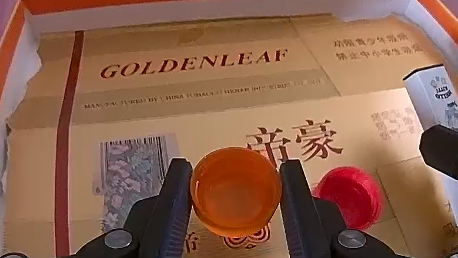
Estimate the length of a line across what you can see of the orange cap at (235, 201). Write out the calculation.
Physical size ≈ 3.0 cm
Edge pixels: (235, 147), (235, 237)
Size in pixels = 237 - 147 = 90 px
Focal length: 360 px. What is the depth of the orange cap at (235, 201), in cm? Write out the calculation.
Depth = focal length × physical size / size in pixels = 360 × 3.0 / 90 = 12.0 cm
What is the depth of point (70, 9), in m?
0.216
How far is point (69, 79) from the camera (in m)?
0.196
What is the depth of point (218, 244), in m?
0.138
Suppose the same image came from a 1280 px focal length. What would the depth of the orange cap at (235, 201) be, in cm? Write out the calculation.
Depth = focal length × physical size / size in pixels = 1280 × 3.0 / 90 = 42.7 cm
